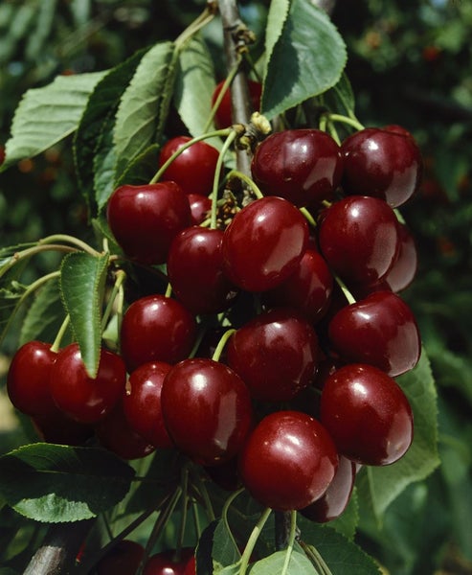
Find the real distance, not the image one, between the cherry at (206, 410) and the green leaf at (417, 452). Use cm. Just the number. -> 11.1
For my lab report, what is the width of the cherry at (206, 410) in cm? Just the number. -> 2.4
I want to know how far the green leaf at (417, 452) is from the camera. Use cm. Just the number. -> 32.9
